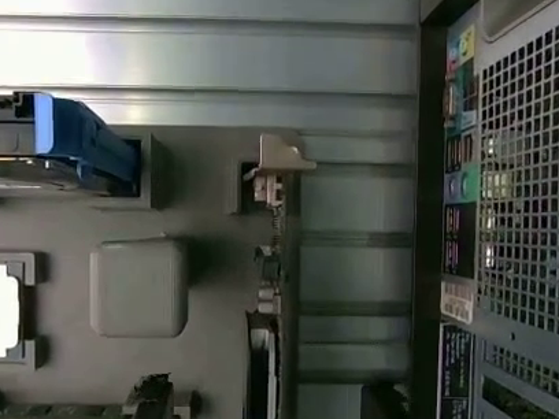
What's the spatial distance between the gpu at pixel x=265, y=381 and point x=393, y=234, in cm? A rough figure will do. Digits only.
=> 13
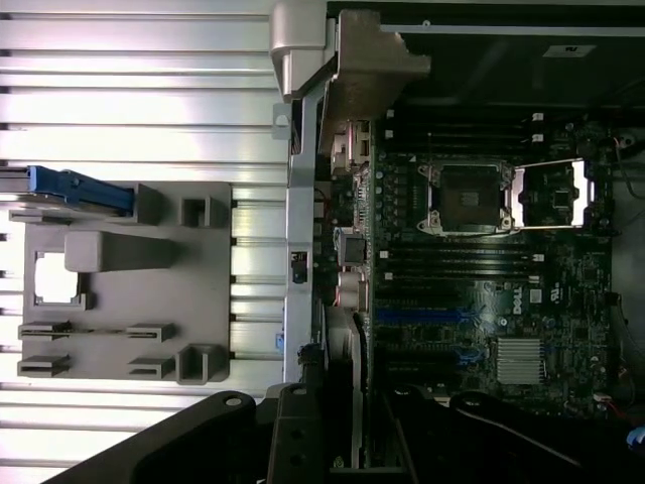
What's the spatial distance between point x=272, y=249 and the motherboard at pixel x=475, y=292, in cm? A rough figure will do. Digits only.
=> 21
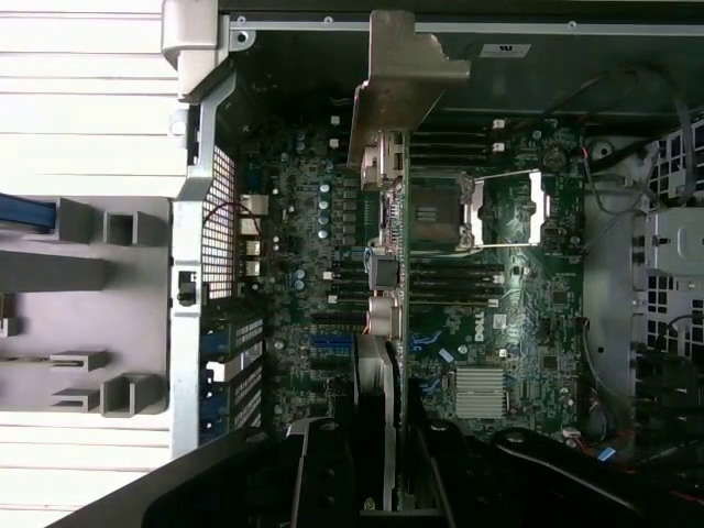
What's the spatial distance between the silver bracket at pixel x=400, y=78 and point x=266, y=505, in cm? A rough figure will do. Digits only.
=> 11
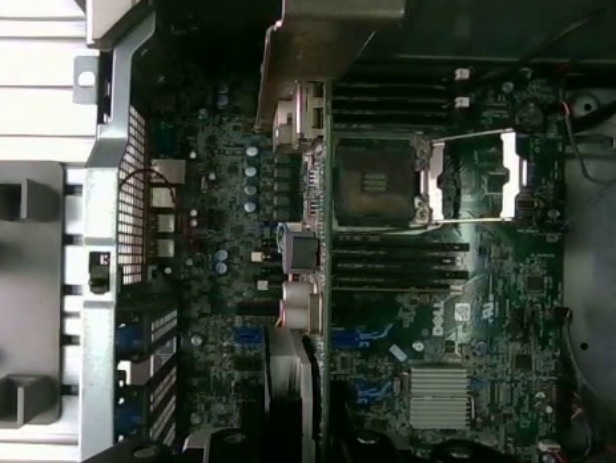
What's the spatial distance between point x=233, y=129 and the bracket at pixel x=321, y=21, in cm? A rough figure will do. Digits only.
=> 29
